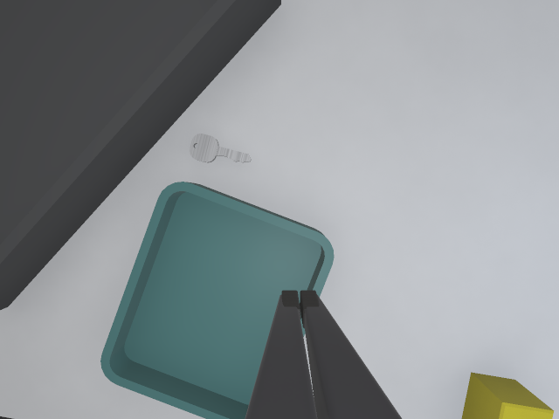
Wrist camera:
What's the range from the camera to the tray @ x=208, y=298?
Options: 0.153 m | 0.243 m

0.243 m

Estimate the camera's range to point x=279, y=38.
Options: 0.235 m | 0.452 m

0.235 m

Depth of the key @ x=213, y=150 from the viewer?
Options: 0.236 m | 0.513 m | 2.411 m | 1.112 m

0.236 m

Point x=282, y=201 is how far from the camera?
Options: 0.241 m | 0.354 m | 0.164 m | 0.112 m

0.241 m

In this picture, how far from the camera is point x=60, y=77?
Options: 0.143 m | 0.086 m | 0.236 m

0.236 m

